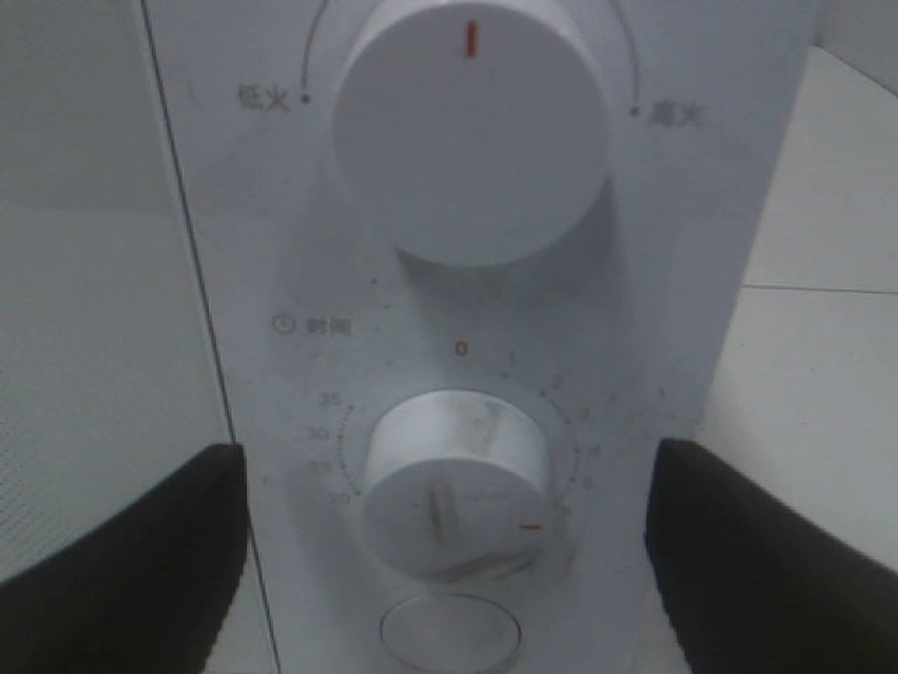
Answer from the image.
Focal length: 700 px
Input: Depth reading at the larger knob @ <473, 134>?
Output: Somewhere near 9.0cm.
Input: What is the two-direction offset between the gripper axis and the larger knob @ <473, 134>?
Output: Roughly 0.3cm right and 6.1cm up.
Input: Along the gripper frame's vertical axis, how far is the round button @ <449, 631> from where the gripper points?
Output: Should be 6.7cm down.
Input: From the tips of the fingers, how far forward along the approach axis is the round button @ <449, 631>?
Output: The round button @ <449, 631> is 3.6cm ahead.
